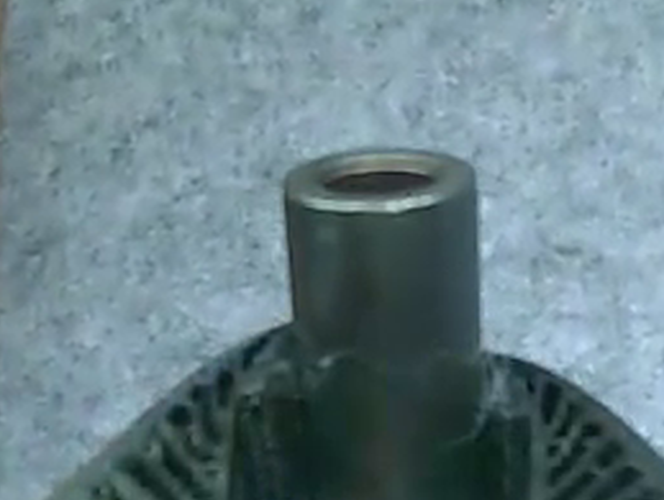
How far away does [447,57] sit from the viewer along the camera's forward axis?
0.669 ft

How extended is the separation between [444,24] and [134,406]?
0.282 ft

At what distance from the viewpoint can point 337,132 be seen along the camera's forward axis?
0.678 feet

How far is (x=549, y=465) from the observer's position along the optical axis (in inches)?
4.03

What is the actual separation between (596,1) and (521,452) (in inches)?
4.43

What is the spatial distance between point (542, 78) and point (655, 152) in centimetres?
2.4

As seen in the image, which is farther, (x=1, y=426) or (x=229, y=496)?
(x=1, y=426)

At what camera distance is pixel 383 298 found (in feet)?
0.331

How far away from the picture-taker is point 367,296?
10.1cm

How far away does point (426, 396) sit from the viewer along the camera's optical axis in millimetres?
104

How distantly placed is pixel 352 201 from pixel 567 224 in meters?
0.097

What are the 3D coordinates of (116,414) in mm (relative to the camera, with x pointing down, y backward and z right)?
(28, -207, -36)

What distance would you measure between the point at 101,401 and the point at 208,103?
0.184 ft

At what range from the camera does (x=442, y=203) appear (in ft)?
0.328

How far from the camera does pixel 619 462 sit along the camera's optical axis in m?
0.101

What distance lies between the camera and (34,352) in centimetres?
21.5

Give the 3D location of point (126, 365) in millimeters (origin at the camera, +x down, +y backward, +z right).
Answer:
(20, -209, -35)

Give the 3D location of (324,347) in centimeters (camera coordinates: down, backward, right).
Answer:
(0.9, -10.5, -0.1)
